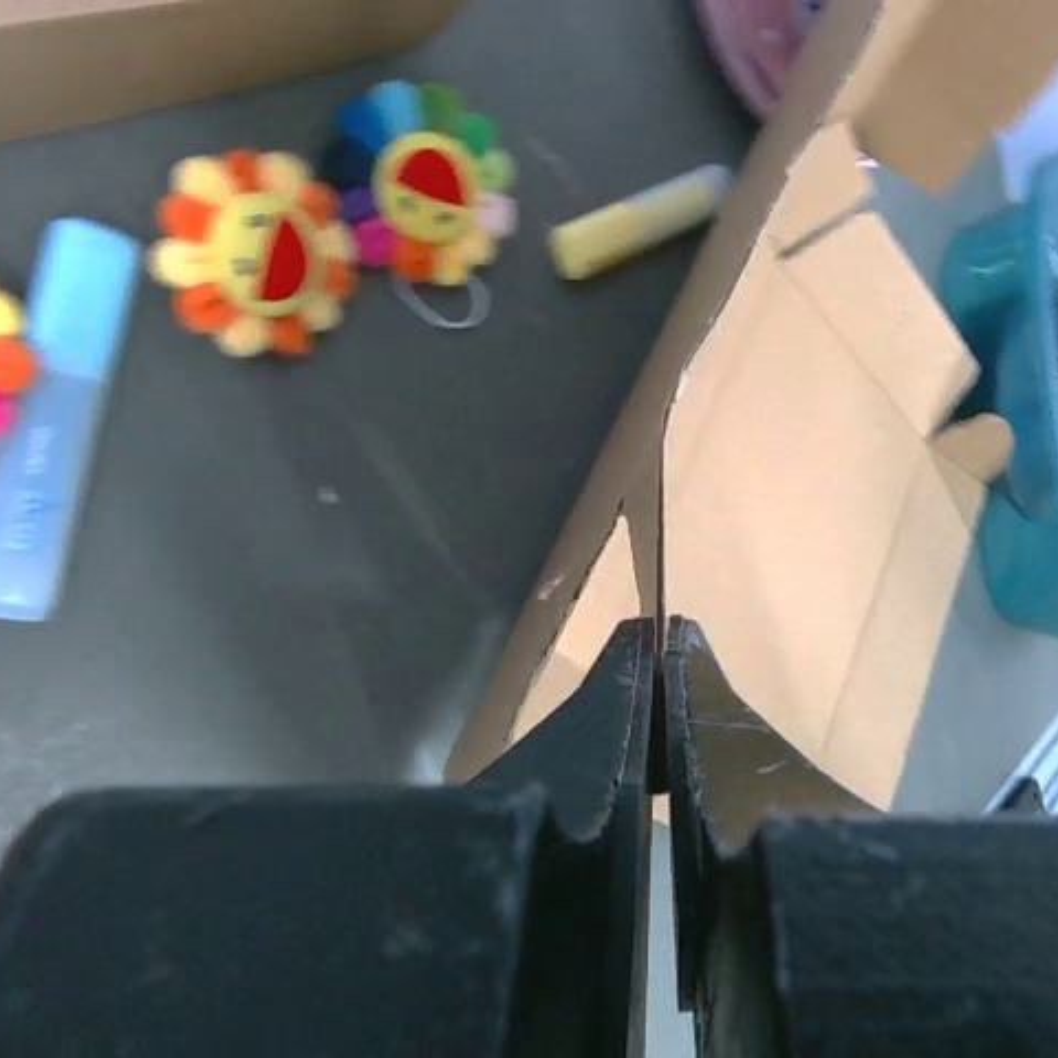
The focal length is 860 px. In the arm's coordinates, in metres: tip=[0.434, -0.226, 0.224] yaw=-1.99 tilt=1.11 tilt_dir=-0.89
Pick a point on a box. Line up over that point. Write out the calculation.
Box: at (29, 67)
Going straight down, the gripper lands at: (272, 607)
Gap right in the image ≈ -0.079 m
Gap up in the image ≈ 0.143 m
Image right, in the arm's axes = (cos(yaw), sin(yaw)) = (cos(-1.99), sin(-1.99)) = (-0.407, -0.913)
Image up, in the arm's axes = (-sin(yaw), cos(yaw)) = (0.913, -0.407)
Move = gap right × image right + gap up × image up = -0.079 × (-0.407, -0.913) + 0.143 × (0.913, -0.407) = (0.163, 0.014) m
Goal = tip + move = (0.434, -0.226) + (0.163, 0.014) = (0.597, -0.212) m
Distance to move = √(0.163² + 0.014²) = 0.164 m
Lined up already (within 0.02 m)? 0.164 ≥ 0.02, so no
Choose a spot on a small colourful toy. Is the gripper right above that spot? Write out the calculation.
Small colourful toy: at (254, 254)
Going straight down, the gripper lands at: (272, 607)
Gap right in the image ≈ -0.017 m
Gap up in the image ≈ 0.116 m
Image right, in the arm's axes = (cos(yaw), sin(yaw)) = (cos(-1.99), sin(-1.99)) = (-0.407, -0.913)
Image up, in the arm's axes = (-sin(yaw), cos(yaw)) = (0.913, -0.407)
Move = gap right × image right + gap up × image up = -0.017 × (-0.407, -0.913) + 0.116 × (0.913, -0.407) = (0.113, -0.032) m
Goal = tip + move = (0.434, -0.226) + (0.113, -0.032) = (0.547, -0.258) m
Distance to move = √(0.113² + (-0.032)²) = 0.117 m
Lined up (within 0.02 m)? 0.117 ≥ 0.02, so no
